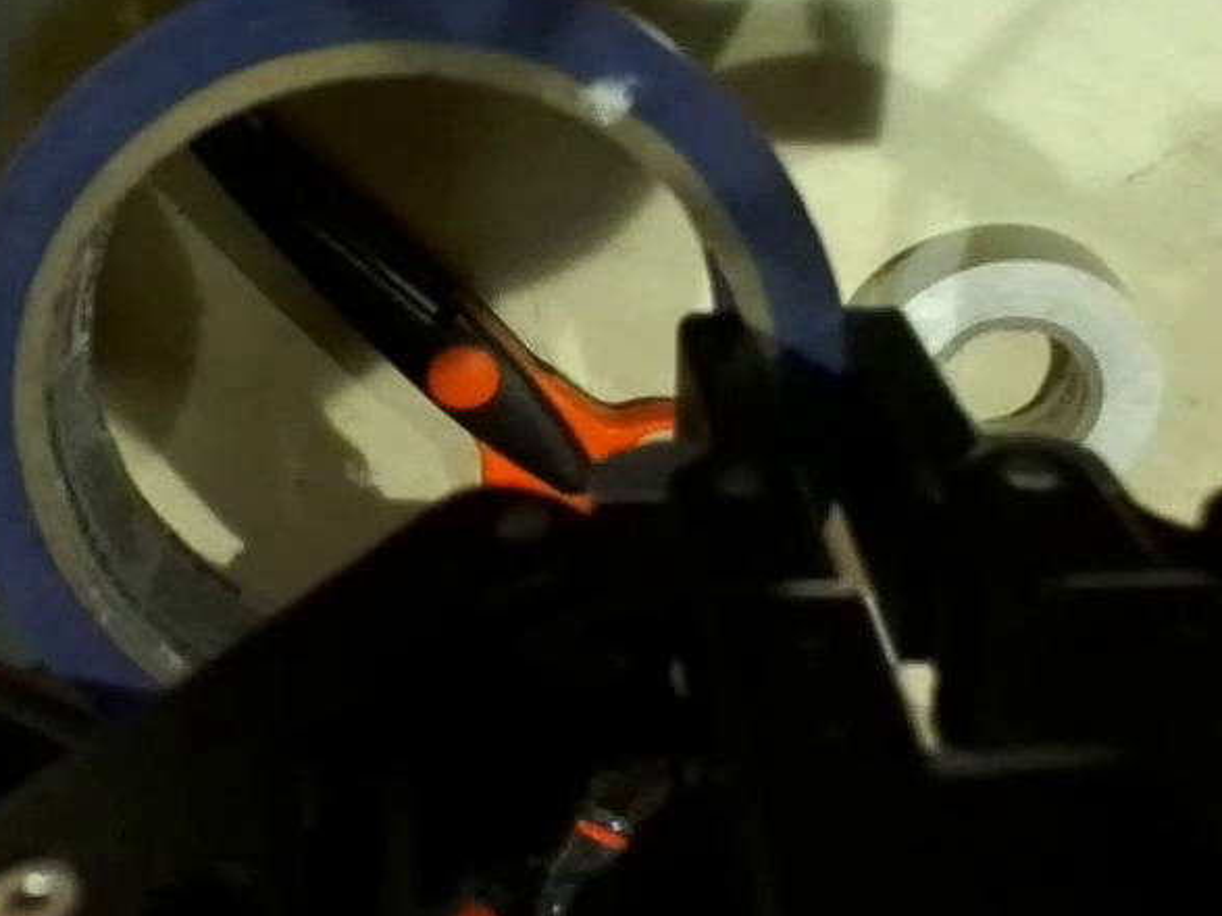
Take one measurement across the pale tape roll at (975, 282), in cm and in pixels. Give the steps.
Actual size ≈ 5.9 cm
Opposite edges: (931, 239), (1145, 440)
Apparent size = √((1145 − 931)² + (440 − 239)²) = 294 px
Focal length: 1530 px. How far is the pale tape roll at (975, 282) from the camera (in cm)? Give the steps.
Distance from the camera = focal length × actual size / apparent size = 1530 × 5.9 / 294 = 30.7 cm
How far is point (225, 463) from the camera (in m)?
0.349
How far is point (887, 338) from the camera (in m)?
0.159
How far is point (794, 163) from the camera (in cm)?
30.7
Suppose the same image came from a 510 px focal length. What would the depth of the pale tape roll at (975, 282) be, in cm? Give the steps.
Distance from the camera = focal length × actual size / apparent size = 510 × 5.9 / 294 = 10.2 cm
